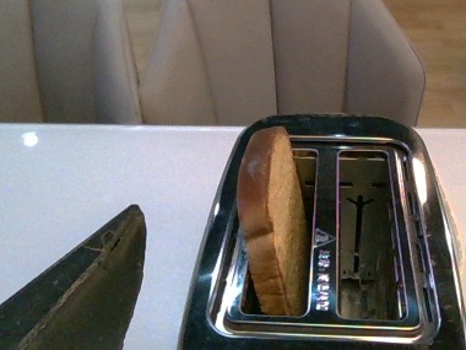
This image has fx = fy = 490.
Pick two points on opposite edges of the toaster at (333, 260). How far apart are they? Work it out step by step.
True size ~ 15.1 cm
Edges: (196, 260), (455, 260)
Size in the image = 455 - 196 = 259 px
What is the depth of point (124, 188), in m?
0.628
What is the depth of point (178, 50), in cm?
81.9
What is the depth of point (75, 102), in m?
0.866
